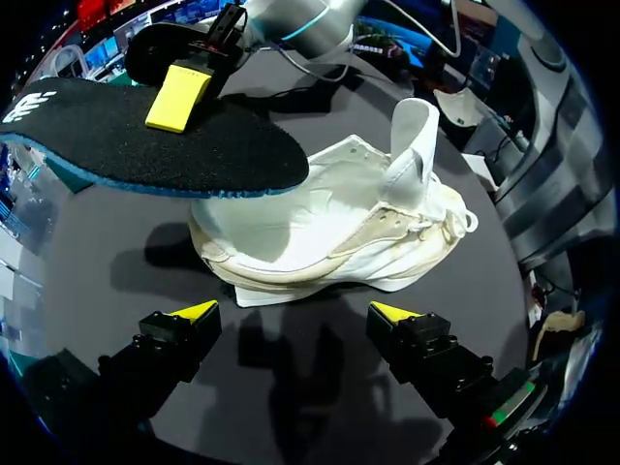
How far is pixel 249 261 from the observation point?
12.1 cm

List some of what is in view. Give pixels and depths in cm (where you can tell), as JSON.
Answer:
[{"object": "insole", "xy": [146, 145], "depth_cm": 6.2}, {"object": "shoe", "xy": [329, 233]}]

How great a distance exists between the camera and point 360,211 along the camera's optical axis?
190 millimetres

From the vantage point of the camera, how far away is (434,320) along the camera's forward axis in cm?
7.0

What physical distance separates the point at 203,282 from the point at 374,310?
17.2 cm

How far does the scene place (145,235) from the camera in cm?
21.6

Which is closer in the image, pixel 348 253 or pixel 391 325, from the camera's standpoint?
pixel 391 325

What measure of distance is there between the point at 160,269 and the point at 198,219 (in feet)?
0.49

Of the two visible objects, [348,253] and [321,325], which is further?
[321,325]

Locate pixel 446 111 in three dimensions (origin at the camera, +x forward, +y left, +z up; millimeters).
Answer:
(1289, -1312, 1089)

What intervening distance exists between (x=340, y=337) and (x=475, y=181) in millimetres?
380

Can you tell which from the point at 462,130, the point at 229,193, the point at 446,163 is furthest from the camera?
the point at 462,130

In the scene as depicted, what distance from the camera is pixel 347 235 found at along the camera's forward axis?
11.6cm

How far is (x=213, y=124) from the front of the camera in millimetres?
93

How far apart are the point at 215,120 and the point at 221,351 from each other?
197 millimetres

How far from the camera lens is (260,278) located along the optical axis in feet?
0.41

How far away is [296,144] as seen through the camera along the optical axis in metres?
0.13

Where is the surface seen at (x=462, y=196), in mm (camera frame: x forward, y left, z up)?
(267, -273, 59)
